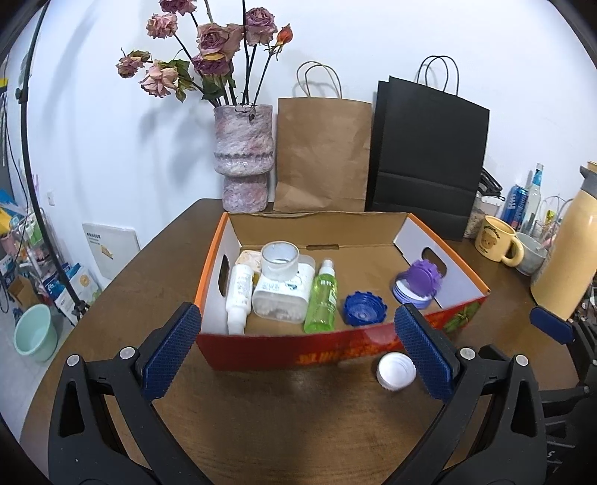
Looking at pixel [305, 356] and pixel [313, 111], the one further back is pixel [313, 111].
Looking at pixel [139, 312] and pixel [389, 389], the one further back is pixel [139, 312].
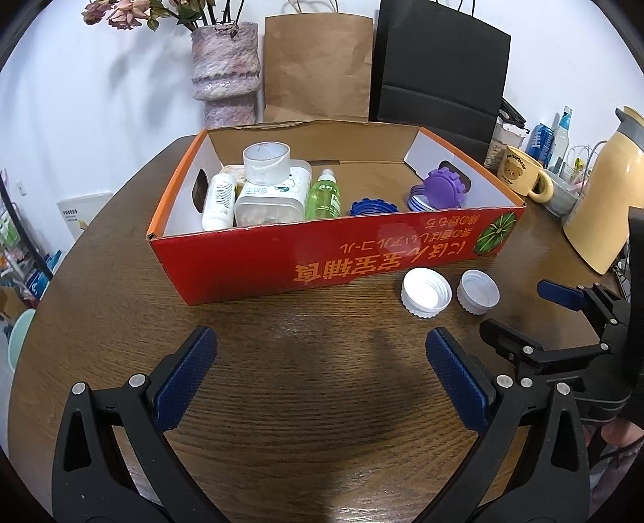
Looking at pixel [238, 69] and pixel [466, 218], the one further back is pixel [238, 69].
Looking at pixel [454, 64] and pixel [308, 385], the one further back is pixel [454, 64].
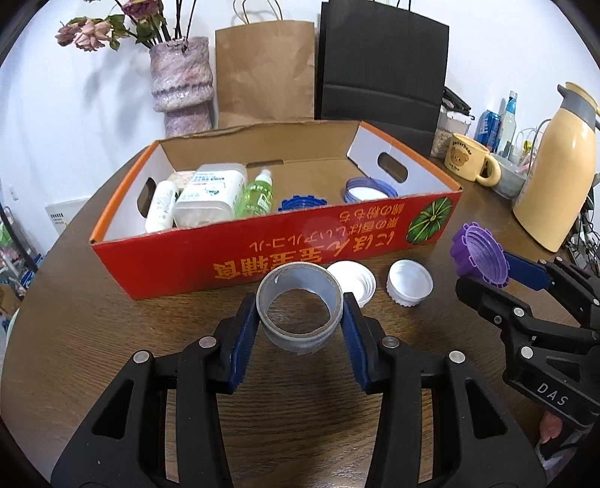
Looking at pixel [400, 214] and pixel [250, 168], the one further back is pixel [250, 168].
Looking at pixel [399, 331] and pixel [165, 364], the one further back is pixel [399, 331].
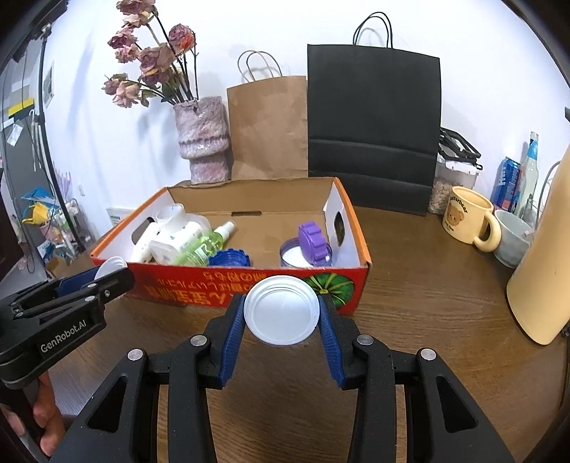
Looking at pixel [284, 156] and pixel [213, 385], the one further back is pixel [284, 156].
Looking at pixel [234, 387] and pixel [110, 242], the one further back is pixel [110, 242].
